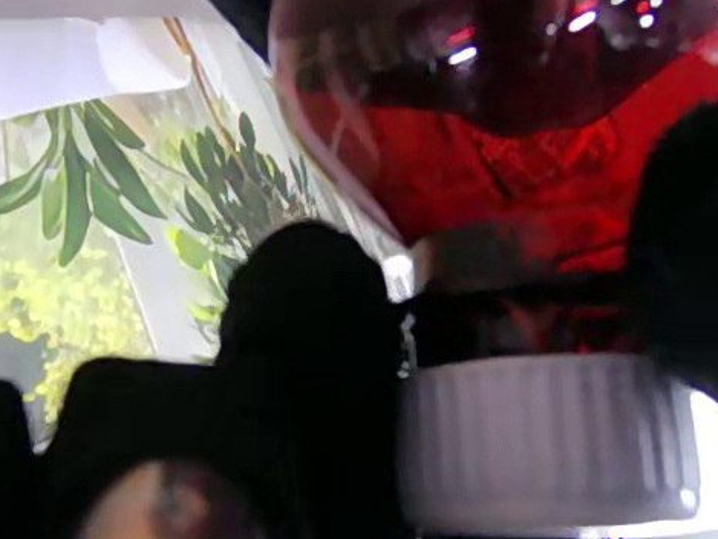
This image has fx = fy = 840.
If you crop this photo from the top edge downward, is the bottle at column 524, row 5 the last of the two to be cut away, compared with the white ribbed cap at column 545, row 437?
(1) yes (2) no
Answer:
(2) no
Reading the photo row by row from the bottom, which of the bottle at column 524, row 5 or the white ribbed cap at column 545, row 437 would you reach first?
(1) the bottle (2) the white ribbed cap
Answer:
(2) the white ribbed cap
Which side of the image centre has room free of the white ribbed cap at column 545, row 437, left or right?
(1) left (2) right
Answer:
(1) left
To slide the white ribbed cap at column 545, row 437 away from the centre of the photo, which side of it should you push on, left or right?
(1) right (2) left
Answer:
(2) left
